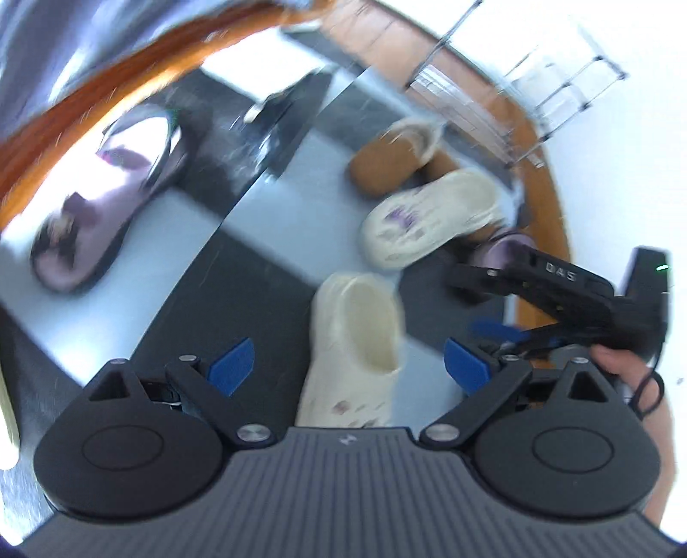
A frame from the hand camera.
Query: Checking: how far is the point at (x=193, y=101) from my camera right now? Use centimetres. No need to be exact. Format: JSON
Result: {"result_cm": 46}
Query: Checking: how far is the point at (x=341, y=191) from my camera right now? Use centimetres. No need to be exact. Format: JSON
Result: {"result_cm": 53}
Query: Checking: how far is the point at (x=312, y=409) from my camera right now? Use centimetres. No need to be exact. Format: JSON
Result: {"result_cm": 32}
Query: Checking: how far is the point at (x=252, y=222) from my camera right now? Use centimetres. No need to be exact. Format: JSON
Result: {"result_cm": 43}
Query: Checking: how far is the point at (x=324, y=436) from my camera right now? Use centimetres. No need to be exact. Format: JSON
Result: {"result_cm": 6}
Query: Checking: how far is the point at (x=349, y=395) from my camera right now? Use centimetres. No need to be exact. Format: JSON
Result: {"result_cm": 31}
Query: Find out if the point at (x=412, y=295) is farther than 20 cm from the camera
Format: JSON
Result: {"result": true}
